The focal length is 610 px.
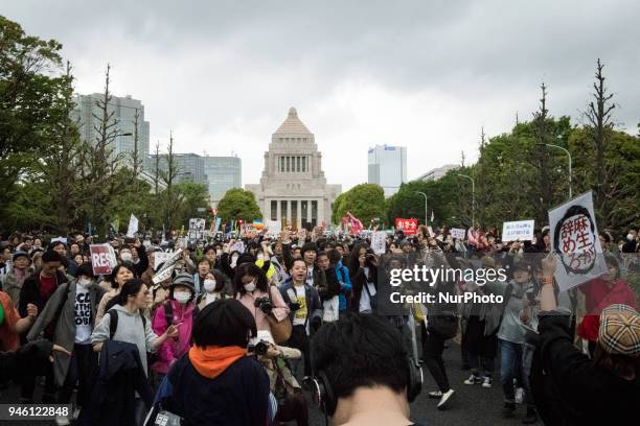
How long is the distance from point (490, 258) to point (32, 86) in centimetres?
2502

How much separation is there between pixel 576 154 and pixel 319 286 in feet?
130

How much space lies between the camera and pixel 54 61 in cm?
2809

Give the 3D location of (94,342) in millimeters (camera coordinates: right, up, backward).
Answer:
(-1879, -1086, -5078)

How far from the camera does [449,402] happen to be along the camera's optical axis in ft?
24.4

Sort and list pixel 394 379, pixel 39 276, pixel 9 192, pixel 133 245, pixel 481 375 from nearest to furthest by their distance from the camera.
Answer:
pixel 394 379
pixel 39 276
pixel 481 375
pixel 133 245
pixel 9 192

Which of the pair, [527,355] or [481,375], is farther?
[481,375]

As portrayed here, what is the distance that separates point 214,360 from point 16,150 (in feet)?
90.5

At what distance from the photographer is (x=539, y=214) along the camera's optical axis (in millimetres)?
21656

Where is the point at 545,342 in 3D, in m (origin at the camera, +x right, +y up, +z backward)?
(1.01, -0.58, -2.72)

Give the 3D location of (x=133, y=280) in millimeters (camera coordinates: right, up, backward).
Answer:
(-1645, -594, -5367)

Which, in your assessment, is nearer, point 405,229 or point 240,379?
point 240,379

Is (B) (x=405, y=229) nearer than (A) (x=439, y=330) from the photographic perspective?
No

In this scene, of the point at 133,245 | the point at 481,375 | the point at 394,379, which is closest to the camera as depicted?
the point at 394,379

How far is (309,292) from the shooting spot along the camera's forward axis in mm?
7594

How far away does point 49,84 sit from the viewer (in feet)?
91.6

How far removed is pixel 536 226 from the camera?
75.4ft

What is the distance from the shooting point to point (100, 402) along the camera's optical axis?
4.82m

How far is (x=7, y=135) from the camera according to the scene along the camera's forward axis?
86.2 ft

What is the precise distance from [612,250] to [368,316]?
935cm

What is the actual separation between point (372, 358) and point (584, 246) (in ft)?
11.1

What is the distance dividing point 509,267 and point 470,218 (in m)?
27.9

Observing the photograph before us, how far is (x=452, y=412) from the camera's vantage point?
7.15 metres
